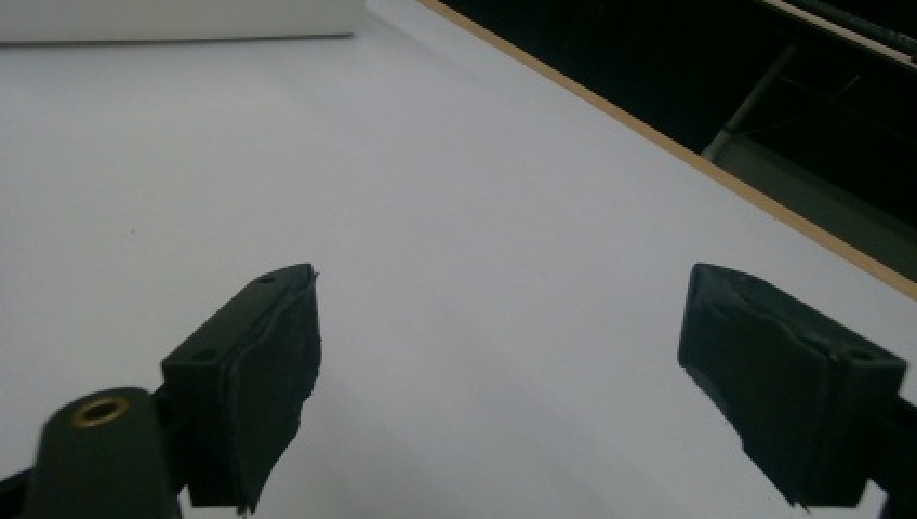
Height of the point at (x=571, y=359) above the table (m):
0.00
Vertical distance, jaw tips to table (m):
0.08
